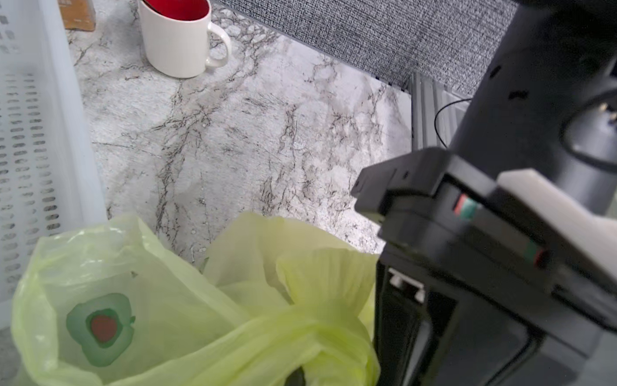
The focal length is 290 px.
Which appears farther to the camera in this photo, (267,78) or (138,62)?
(267,78)

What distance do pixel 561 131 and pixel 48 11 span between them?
37.1 cm

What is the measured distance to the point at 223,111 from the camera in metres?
0.405

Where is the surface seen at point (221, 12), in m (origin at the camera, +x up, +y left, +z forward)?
(0.286, 0.148, 0.509)

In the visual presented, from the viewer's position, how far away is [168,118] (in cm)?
36.7

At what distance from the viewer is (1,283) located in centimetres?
22.7

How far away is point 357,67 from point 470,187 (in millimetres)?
619

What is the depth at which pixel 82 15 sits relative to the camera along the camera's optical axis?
369 mm

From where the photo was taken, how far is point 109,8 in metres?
0.421

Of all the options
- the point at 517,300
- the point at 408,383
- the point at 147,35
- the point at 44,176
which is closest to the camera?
the point at 517,300

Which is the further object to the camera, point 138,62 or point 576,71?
point 138,62

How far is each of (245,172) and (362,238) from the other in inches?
6.64

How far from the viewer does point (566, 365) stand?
80mm

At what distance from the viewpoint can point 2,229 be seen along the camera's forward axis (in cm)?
24.7

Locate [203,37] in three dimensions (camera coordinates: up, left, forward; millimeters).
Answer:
(184, 134, 378)

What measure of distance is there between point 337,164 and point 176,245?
0.241 metres

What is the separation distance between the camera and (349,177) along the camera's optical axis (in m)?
0.427

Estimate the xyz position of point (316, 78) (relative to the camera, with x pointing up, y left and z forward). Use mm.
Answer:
(181, -14, 513)

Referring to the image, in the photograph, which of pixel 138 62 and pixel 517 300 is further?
pixel 138 62

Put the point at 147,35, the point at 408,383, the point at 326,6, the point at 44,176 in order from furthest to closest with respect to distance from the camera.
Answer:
1. the point at 326,6
2. the point at 147,35
3. the point at 44,176
4. the point at 408,383

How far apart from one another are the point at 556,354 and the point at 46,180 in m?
0.383

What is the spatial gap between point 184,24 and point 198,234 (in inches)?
9.14

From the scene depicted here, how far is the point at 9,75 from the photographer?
1.041 feet
